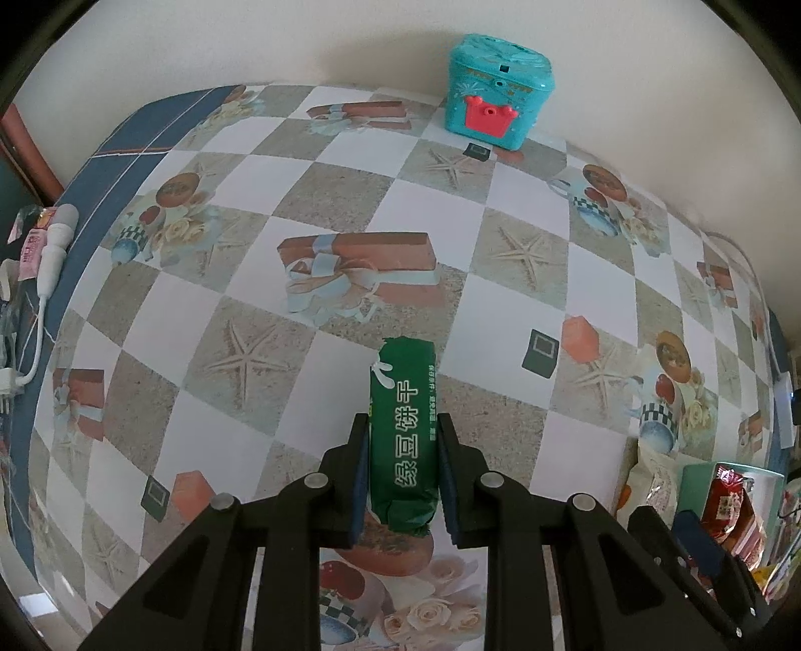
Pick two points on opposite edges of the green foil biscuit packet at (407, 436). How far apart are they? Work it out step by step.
Real span: about 2.3 cm
Edge pixels: (369, 436), (435, 436)
Span in the image = 435 - 369 = 66 px
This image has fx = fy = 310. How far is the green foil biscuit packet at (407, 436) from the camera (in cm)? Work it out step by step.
Depth = focal length * real span / span in the image = 310 * 2.3 / 66 = 10.8 cm
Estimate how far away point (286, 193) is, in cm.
18.7
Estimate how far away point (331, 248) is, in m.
0.174
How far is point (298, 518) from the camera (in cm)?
6.4
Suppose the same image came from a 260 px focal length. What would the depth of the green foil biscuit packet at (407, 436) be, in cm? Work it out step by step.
Depth = focal length * real span / span in the image = 260 * 2.3 / 66 = 9.1 cm
